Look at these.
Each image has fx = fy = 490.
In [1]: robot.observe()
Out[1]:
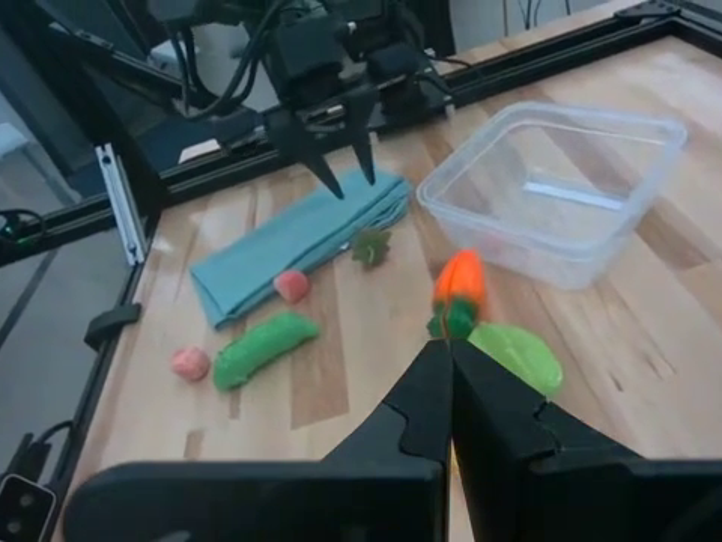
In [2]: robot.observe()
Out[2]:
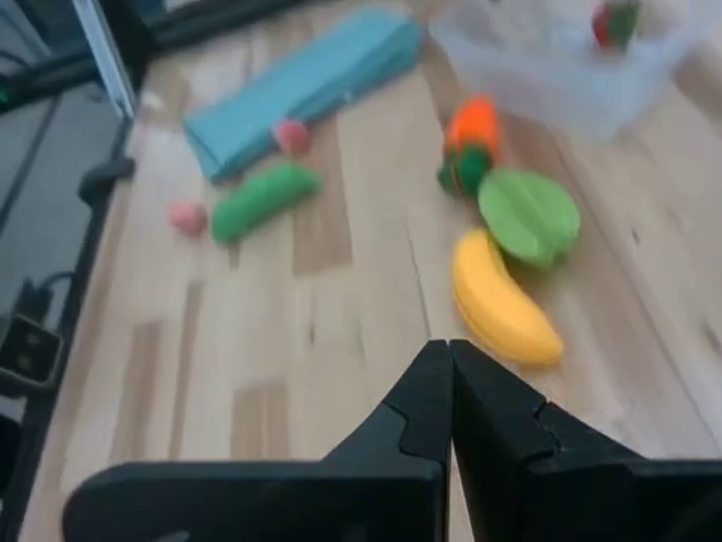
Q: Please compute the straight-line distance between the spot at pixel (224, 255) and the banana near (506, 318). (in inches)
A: 9.2 inches
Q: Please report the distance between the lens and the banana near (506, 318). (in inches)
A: 10.1 inches
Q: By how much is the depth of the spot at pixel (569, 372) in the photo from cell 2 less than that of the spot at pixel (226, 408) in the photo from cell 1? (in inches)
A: 5.6 inches
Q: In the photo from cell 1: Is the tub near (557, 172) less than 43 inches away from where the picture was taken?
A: yes
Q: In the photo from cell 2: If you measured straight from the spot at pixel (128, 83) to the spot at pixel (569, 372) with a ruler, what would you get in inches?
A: 22.6 inches
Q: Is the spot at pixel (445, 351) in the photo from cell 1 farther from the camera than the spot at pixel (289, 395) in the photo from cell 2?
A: no
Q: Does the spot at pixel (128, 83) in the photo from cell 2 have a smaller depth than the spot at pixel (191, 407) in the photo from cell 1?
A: no
